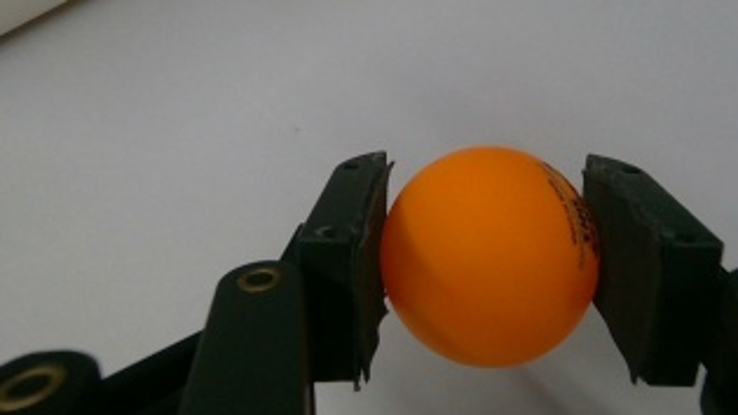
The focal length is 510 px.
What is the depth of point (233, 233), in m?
0.163
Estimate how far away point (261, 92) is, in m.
0.195
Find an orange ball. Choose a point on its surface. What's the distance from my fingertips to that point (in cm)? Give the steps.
Where the fingertips would meet: at (475, 184), depth ≈ 11.2 cm
Orange ball: at (488, 242), depth ≈ 7.0 cm
Forward = object depth − fingertip depth = 7.0 − 11.2 = -4.2 cm
Right of the fingertips ≈ -0.2 cm
Down from the fingertips ≈ 0.6 cm
Distance = √(forward² + right² + down²) = √((-4.2)² + (-0.2)² + 0.6²) = 4.2 cm
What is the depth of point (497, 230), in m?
0.070
